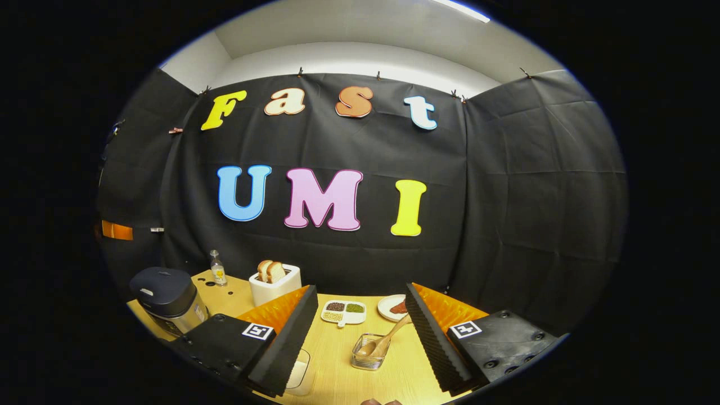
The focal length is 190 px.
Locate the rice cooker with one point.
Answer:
[166,291]

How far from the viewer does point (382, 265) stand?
33.79 inches

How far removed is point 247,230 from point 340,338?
686 mm

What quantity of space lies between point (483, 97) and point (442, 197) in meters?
0.93

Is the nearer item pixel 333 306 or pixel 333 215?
pixel 333 306

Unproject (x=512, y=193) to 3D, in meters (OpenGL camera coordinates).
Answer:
(0.786, 0.076, -0.688)

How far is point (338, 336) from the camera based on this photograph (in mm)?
411

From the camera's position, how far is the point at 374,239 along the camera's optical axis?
854 millimetres

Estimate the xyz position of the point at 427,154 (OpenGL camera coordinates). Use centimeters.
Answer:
(36.9, 32.2, -91.9)

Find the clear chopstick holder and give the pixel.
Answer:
(367, 355)

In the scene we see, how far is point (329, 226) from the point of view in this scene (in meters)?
0.82

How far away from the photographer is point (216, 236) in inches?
27.17

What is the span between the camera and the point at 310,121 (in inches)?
31.69

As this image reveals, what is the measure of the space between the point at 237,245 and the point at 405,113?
122.7 centimetres

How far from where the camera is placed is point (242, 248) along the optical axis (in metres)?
0.74

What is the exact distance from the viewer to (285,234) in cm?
78.7

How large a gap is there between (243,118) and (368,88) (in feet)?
2.45

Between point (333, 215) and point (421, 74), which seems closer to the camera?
point (333, 215)

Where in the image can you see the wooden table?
(337, 349)

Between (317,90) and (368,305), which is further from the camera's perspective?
(317,90)

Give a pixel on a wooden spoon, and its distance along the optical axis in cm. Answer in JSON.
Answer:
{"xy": [387, 337], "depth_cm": 32.6}
